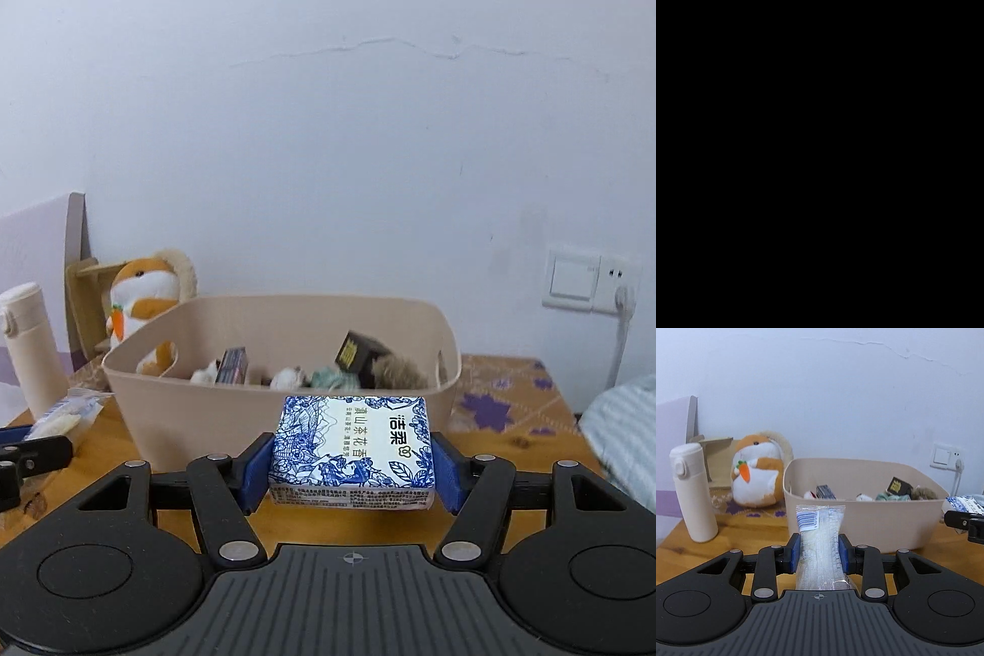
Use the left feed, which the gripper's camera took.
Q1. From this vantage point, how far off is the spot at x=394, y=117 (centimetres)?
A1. Roughly 44.8 centimetres.

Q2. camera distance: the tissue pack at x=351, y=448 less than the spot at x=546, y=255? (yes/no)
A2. Yes.

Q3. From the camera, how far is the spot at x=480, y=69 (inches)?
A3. Roughly 15.5 inches.

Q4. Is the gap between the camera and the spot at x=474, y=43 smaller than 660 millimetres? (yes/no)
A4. Yes.

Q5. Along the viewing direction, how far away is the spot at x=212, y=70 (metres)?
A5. Roughly 0.465 metres.

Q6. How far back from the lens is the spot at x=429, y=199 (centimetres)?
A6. Roughly 47.9 centimetres.

